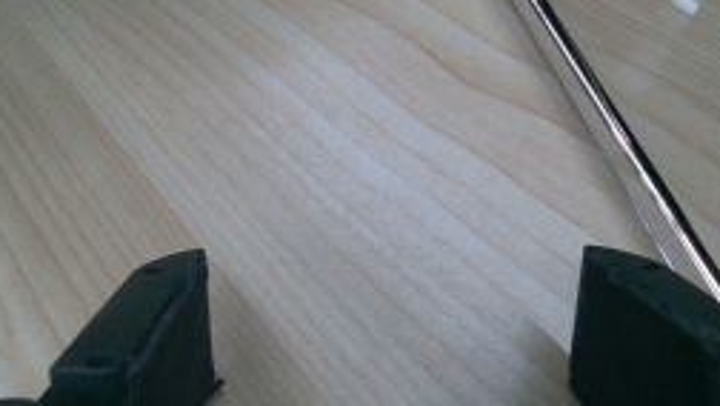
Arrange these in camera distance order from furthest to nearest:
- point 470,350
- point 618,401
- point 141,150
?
point 141,150 → point 470,350 → point 618,401

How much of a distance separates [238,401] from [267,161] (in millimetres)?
50

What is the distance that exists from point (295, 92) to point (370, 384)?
0.069m

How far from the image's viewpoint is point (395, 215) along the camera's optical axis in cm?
12.2

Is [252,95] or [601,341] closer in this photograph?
[601,341]

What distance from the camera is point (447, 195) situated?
125 mm

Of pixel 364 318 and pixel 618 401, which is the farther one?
pixel 364 318

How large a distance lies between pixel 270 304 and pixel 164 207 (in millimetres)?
31

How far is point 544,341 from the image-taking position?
108 mm

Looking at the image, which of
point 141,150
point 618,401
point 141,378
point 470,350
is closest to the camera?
point 141,378

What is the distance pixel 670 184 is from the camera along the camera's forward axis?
0.127 meters

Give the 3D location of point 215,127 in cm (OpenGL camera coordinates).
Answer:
(-3.1, 1.6, -13.4)

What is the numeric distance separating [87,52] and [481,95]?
92mm

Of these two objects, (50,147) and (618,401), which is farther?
(50,147)

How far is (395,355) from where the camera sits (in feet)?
0.347

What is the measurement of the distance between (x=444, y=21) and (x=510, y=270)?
0.069 metres

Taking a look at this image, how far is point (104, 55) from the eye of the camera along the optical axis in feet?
0.480

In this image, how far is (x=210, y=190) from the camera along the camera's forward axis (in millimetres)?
125

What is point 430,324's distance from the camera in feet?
0.358

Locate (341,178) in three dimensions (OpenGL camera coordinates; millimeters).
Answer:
(-4, 5, -127)

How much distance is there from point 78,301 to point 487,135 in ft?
0.288

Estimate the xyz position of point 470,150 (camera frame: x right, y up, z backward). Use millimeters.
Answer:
(23, 11, -132)

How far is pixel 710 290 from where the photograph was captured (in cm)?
11.2
